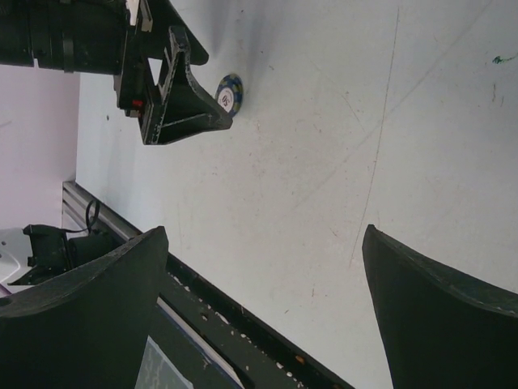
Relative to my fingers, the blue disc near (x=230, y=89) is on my left.
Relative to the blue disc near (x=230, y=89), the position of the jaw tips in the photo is lower.
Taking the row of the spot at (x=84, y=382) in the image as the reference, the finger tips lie above it.
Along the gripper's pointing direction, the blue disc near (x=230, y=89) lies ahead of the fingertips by 23 centimetres.
